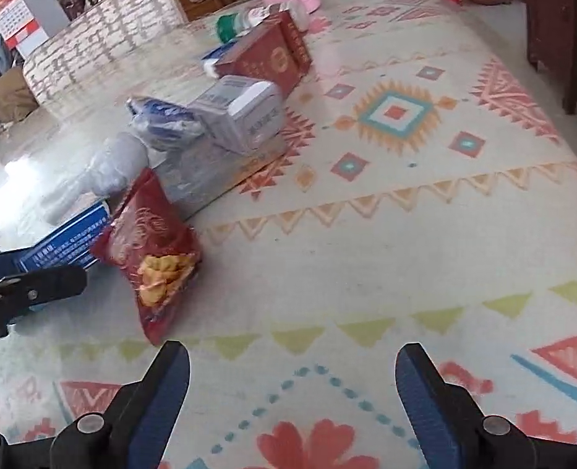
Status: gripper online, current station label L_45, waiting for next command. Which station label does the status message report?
L_45
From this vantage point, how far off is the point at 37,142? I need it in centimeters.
51.9 cm
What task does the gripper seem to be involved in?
Picking up or sorting tabletop items
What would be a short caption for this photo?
Gripper above a cluttered patterned tablecloth
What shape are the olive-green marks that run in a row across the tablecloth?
They are triangles.
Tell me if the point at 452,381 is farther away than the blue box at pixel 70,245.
no
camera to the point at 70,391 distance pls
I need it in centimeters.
18.3 cm
